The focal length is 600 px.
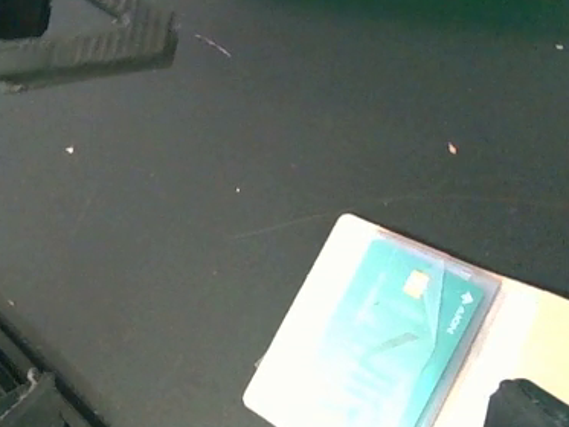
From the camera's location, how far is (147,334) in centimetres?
33.1

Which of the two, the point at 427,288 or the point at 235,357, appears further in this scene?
the point at 235,357

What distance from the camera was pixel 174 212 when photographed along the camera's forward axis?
356 mm

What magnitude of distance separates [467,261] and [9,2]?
0.718 feet

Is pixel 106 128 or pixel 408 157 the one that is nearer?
pixel 408 157

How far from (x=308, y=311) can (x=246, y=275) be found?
4.7cm

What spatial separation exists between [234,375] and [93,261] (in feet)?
0.430

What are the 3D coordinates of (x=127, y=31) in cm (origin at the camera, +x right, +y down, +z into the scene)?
(-5.1, -5.9, 19.1)

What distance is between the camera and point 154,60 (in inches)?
7.89

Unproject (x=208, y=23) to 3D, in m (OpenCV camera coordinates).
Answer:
(-0.053, -0.131, 0.407)

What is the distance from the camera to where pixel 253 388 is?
28.6cm

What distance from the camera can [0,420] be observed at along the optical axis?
7.8 centimetres

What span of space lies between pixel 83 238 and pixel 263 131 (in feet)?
0.457

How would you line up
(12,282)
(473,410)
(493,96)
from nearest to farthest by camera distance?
(473,410) < (493,96) < (12,282)

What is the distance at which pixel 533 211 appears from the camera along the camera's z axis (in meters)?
0.262

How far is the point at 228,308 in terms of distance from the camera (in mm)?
313

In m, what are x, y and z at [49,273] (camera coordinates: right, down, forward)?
(-0.155, 0.040, 0.387)

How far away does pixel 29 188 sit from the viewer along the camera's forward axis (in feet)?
1.416

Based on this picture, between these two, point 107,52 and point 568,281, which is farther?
point 568,281

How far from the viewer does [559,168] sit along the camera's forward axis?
26.3 centimetres

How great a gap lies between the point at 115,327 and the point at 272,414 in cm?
11.9

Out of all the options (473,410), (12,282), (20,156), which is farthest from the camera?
(20,156)

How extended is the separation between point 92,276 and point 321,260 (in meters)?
0.156
